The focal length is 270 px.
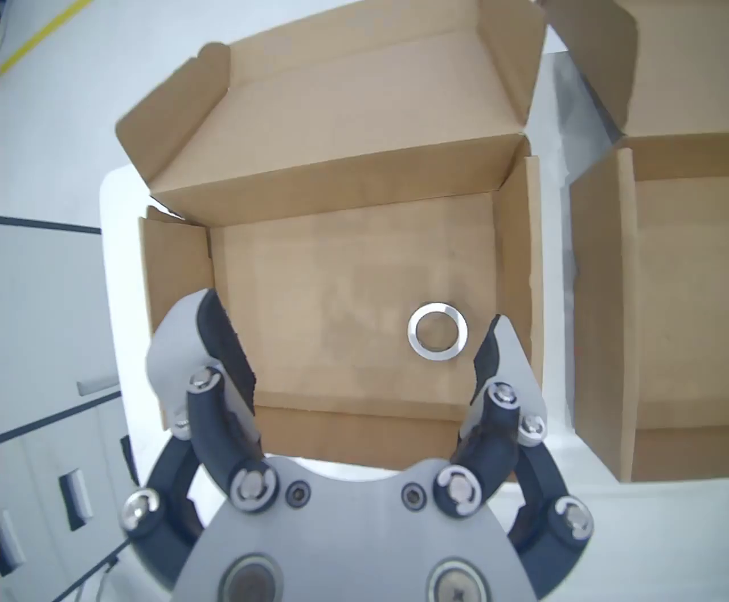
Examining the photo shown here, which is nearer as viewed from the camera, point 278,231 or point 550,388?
point 550,388

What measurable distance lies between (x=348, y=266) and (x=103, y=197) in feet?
1.163

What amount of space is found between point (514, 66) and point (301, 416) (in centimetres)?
33.8

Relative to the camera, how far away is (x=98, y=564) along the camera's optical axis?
0.488 m

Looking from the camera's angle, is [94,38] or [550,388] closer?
[550,388]

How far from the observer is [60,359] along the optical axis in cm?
46.6

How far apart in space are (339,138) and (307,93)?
0.343ft

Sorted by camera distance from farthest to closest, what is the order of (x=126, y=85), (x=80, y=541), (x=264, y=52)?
(x=126, y=85) → (x=80, y=541) → (x=264, y=52)

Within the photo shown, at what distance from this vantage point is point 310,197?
0.243 meters

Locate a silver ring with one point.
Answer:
[438,332]

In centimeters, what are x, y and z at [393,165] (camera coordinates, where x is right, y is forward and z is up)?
(2.8, 20.0, 10.4)

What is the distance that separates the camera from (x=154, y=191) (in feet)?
0.791

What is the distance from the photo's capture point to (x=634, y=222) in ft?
0.482

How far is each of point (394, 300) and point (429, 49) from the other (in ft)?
0.802

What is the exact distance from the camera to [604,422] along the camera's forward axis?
177 mm

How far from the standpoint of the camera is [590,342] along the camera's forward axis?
19.4 centimetres

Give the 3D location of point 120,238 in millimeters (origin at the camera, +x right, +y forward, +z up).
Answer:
(-307, 340, 87)

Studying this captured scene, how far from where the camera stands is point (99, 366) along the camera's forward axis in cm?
53.4
